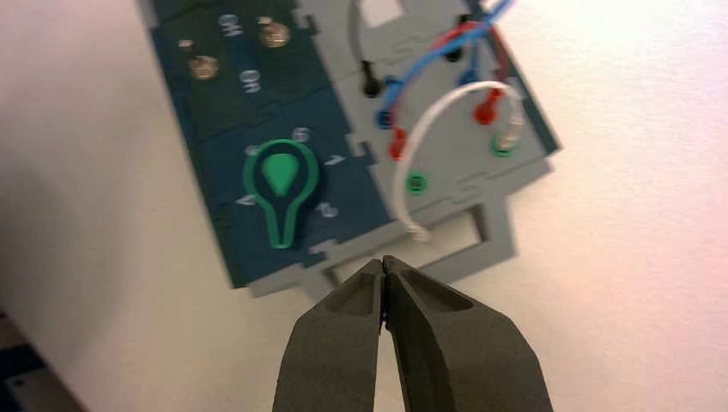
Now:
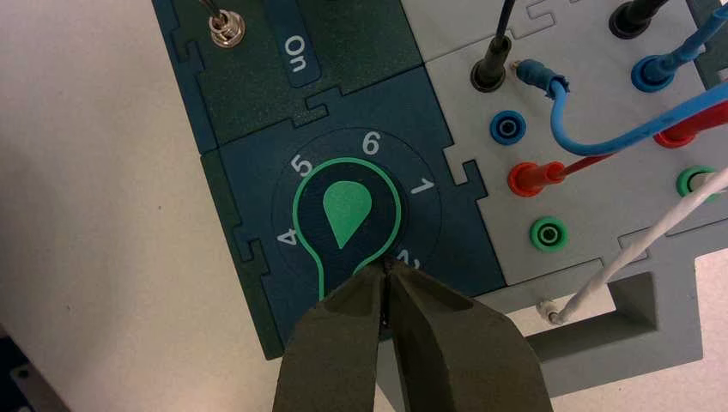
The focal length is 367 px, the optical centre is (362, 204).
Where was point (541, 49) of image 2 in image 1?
[403, 69]
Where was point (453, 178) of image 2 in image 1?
[351, 153]
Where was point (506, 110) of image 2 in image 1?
[385, 108]
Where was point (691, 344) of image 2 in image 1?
[508, 247]
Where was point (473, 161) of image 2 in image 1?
[366, 142]
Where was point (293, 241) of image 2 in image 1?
[250, 202]
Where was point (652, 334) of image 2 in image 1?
[486, 243]
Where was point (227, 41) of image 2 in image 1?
[204, 75]
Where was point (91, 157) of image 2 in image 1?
[97, 174]
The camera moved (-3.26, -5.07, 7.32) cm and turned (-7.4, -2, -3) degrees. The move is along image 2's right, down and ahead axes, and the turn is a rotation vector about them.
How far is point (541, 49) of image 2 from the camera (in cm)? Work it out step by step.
Same point in image 1: (403, 69)
Lens distortion: small
With the camera's turn undone = (403, 69) rotated by (7.4, 2, 3) degrees = (428, 14)
Parallax in x = 428 - 541 = -113 px
Pixels from centre = 428 - 362 = 66 px
Depth = (focal length * move right - pixels from centre * move ahead) / parallax = (367 * (-3.26) - 66 * 7.32) / (-113) = (-1196.42 - 483.12) / (-113) = -1679.54 / (-113) = 14.9 cm
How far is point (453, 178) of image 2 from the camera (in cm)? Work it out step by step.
Same point in image 1: (351, 153)
Lens distortion: small
With the camera's turn undone = (351, 153) rotated by (7.4, 2, 3) degrees = (368, 103)
Parallax in x = 368 - 453 = -85 px
Pixels from centre = 368 - 362 = 6 px
Depth = (focal length * move right - pixels from centre * move ahead) / parallax = (367 * (-3.26) - 6 * 7.32) / (-85) = (-1196.42 - 43.92) / (-85) = -1240.34 / (-85) = 14.6 cm
